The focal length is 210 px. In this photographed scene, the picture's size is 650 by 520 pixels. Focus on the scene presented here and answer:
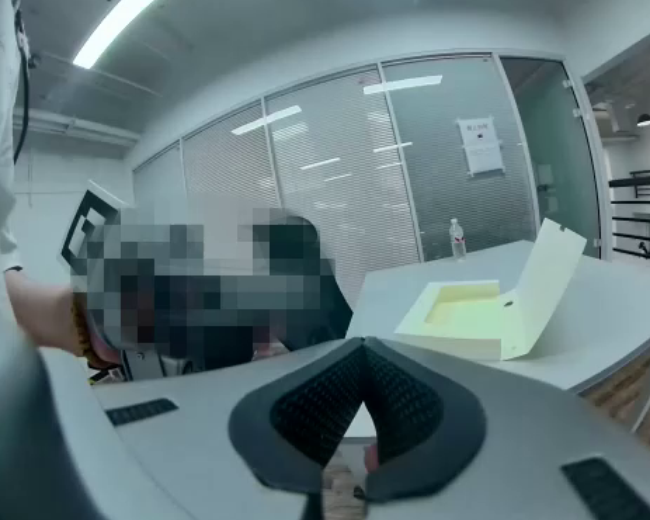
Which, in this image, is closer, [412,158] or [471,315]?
[471,315]

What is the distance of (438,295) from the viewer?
60.2 centimetres

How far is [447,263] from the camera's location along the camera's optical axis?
986 mm

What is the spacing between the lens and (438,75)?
1219mm

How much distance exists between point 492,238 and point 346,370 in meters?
1.868

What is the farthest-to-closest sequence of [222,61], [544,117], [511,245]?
[222,61] > [544,117] > [511,245]

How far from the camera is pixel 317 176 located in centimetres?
168.2

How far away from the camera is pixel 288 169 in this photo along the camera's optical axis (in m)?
1.741

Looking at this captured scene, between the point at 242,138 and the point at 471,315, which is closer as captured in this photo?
the point at 471,315

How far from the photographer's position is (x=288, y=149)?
170.7cm

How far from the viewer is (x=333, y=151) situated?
160.5cm

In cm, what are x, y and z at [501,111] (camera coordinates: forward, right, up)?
(112.0, 141.4, 122.0)

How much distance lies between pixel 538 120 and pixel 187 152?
3.804 meters

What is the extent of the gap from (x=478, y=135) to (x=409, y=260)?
3.878 ft

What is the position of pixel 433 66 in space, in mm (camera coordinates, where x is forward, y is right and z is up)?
(1214, 843, 1628)

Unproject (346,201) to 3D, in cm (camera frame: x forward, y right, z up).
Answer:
(165.9, 16.2, 46.7)

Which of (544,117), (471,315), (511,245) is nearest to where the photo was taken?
(471,315)

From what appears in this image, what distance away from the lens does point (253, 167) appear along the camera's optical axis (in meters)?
1.829

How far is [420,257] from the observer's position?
1.578m

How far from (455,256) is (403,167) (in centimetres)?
86.6

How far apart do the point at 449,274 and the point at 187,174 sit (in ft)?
8.488

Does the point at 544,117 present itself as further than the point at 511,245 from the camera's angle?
Yes

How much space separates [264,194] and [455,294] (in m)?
1.710
